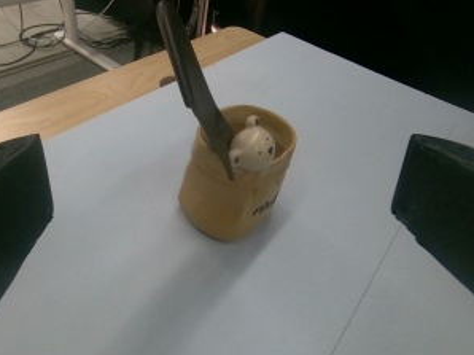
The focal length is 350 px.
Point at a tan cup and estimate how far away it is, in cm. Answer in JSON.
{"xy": [226, 206], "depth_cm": 24.7}
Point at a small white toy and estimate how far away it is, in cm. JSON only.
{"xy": [253, 144], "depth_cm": 20.7}
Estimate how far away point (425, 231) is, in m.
0.079
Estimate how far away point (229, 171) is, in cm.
20.3
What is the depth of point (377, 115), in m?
0.441
